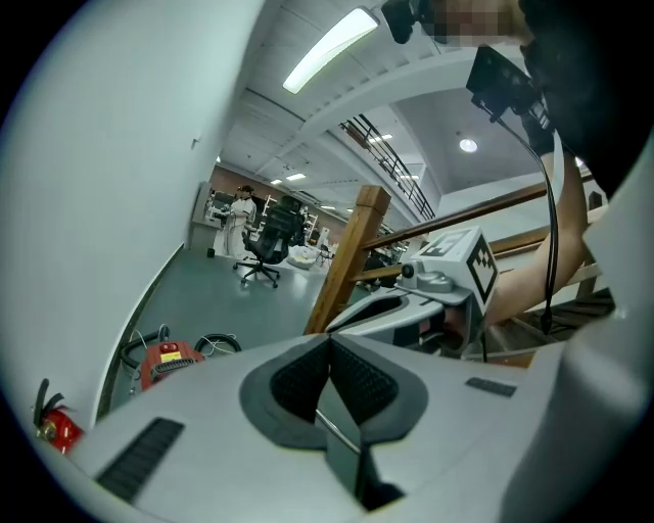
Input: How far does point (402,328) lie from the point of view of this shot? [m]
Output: Around 0.110 m
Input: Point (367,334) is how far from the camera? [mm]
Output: Around 110 mm
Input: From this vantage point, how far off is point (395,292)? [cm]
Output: Around 17.4 cm
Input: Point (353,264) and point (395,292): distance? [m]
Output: Around 0.782 m
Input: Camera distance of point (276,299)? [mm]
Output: Around 1715 mm
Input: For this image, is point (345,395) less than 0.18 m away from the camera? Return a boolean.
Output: True
